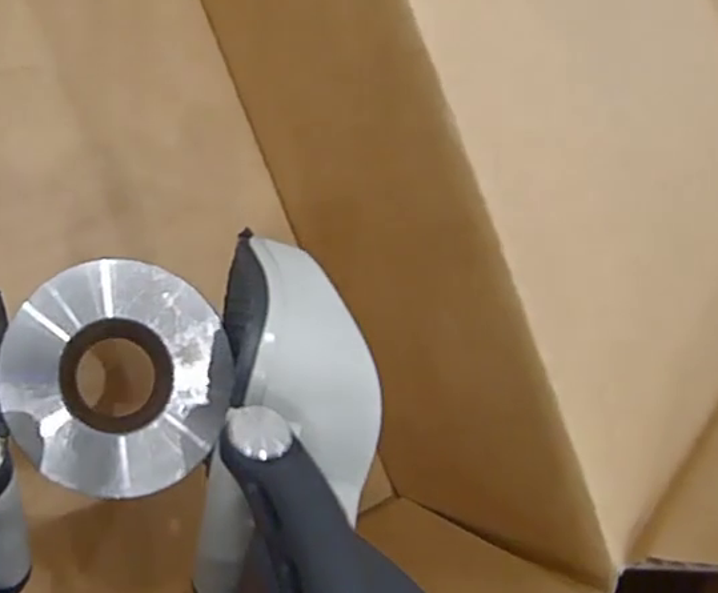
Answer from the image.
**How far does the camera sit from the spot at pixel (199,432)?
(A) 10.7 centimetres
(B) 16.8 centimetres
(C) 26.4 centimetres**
(A) 10.7 centimetres

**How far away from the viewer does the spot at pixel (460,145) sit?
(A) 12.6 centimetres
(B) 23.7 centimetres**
(A) 12.6 centimetres

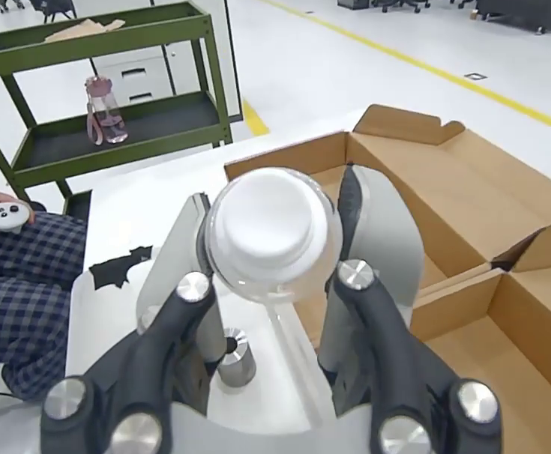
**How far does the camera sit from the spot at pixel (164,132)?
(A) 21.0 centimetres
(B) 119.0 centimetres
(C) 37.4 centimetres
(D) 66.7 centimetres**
(B) 119.0 centimetres

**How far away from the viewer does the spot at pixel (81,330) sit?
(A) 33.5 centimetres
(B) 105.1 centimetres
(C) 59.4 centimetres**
(A) 33.5 centimetres

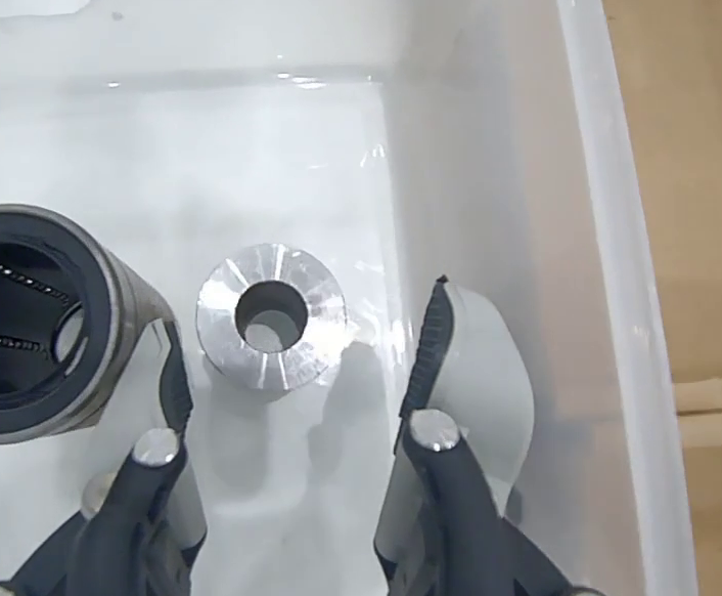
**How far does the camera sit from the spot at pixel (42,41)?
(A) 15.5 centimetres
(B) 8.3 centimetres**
(A) 15.5 centimetres

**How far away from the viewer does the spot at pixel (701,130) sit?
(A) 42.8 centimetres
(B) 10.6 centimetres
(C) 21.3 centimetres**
(C) 21.3 centimetres

